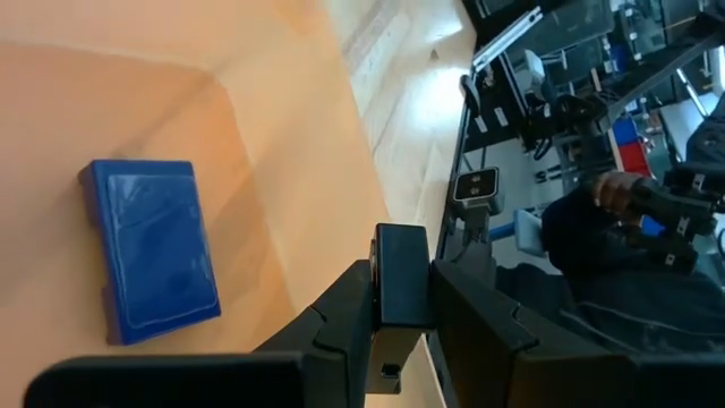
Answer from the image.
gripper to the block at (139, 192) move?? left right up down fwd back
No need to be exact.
Left 0.09 metres, up 0.02 metres, forward 0.02 metres.
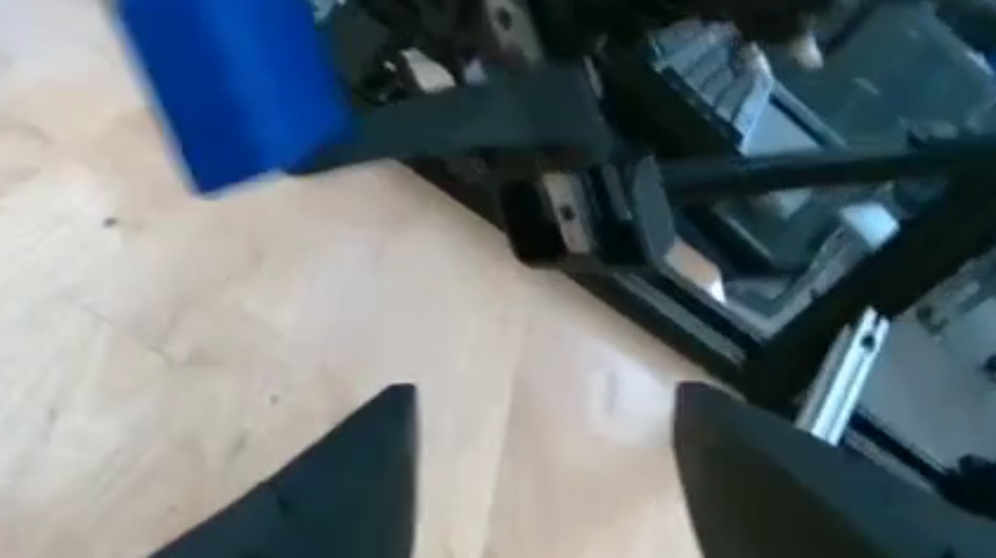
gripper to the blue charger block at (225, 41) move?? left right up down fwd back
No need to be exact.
Left 0.05 metres, up 0.05 metres, forward 0.03 metres.
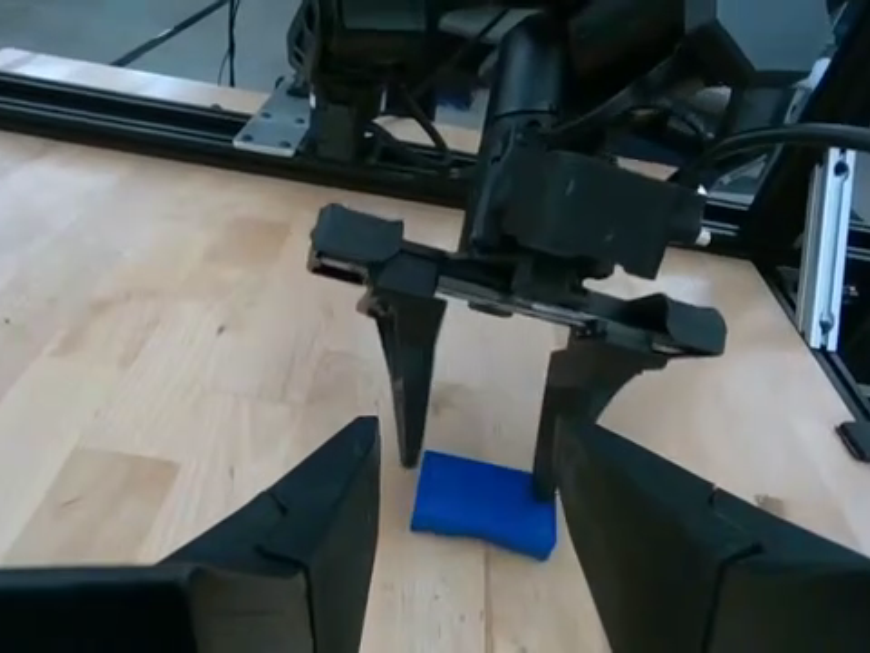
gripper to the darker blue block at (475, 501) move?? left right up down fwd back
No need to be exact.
Right 0.02 metres, down 0.10 metres, forward 0.12 metres.
